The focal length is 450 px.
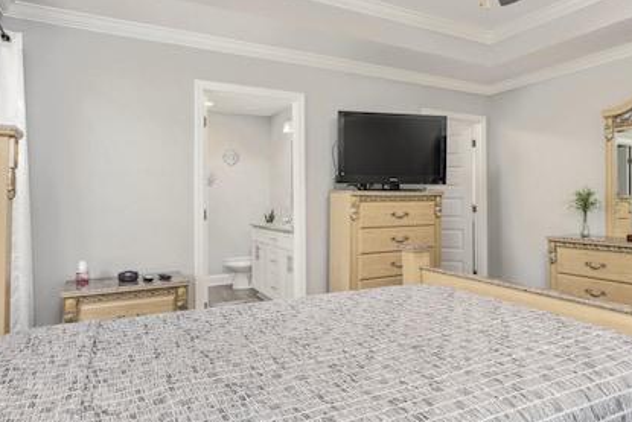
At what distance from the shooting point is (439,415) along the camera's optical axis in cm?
93

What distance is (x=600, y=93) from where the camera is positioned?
373cm

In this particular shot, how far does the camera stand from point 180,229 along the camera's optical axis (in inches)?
146

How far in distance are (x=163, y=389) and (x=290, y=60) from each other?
11.1 feet

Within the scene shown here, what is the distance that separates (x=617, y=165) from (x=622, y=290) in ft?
3.75

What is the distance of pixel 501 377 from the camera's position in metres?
1.09

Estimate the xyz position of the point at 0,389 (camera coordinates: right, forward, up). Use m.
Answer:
(-0.70, 1.16, -0.40)

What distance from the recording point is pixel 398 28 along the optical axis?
3674 millimetres

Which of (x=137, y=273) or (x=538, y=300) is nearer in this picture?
(x=538, y=300)

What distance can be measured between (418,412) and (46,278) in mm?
3159

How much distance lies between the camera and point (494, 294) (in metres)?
2.03

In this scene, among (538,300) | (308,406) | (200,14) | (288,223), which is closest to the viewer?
(308,406)

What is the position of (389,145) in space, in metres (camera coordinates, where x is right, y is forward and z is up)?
(0.69, 4.09, 0.60)

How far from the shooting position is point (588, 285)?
3406 mm

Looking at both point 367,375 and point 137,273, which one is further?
point 137,273

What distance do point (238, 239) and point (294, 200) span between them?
2800 millimetres

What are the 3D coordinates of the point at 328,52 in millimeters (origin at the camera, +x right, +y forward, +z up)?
(126, 3962, 1390)

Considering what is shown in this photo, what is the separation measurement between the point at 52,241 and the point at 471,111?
4002mm

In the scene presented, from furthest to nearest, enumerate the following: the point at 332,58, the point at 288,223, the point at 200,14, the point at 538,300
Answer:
the point at 288,223
the point at 332,58
the point at 200,14
the point at 538,300

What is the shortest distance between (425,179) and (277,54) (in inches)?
68.1

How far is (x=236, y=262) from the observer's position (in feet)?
20.7

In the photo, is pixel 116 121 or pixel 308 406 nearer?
pixel 308 406

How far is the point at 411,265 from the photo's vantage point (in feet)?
8.39
